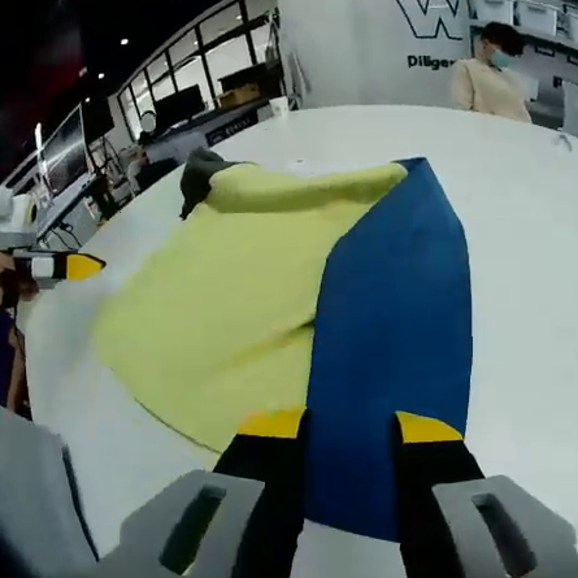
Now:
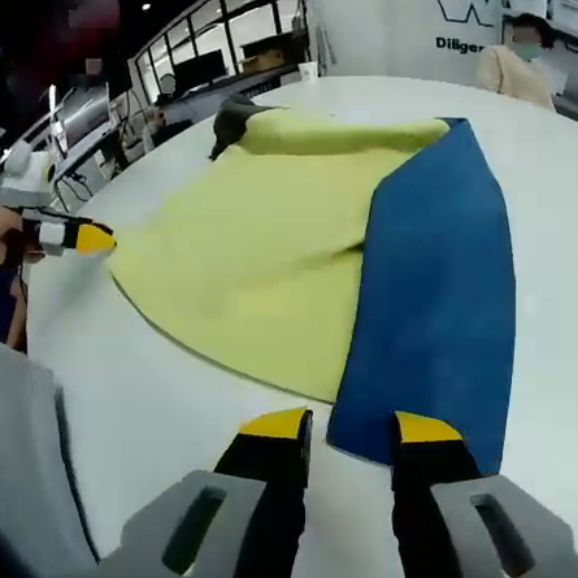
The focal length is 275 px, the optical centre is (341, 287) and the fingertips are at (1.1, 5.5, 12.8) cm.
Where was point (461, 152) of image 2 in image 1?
[420, 197]
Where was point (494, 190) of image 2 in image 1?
[454, 235]
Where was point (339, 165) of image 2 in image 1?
[299, 224]
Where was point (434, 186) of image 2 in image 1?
[392, 238]
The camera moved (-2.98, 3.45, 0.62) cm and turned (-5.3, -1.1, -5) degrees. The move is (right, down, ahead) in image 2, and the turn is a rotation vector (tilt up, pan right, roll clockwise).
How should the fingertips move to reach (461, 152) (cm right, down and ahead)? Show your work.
Same point in image 1: (420, 197)
Lens distortion: too large to triangulate
Depth by eye ≈ 23.0 cm
Right of the camera ≈ 11.9 cm
Down from the camera ≈ -13.4 cm
Offset = (right, down, depth) − fingertips = (11.9, -13.4, 23.0) − (1.1, 5.5, 12.8) = (10.8, -18.9, 10.2) cm
Is that point where the fingertips would close? no
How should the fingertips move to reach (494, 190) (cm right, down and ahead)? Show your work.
Same point in image 1: (454, 235)
Lens distortion: too large to triangulate
Depth by eye ≈ 21.8 cm
Right of the camera ≈ 14.3 cm
Down from the camera ≈ -9.2 cm
Offset = (right, down, depth) − fingertips = (14.3, -9.2, 21.8) − (1.1, 5.5, 12.8) = (13.2, -14.7, 9.0) cm
Is that point where the fingertips would close? no
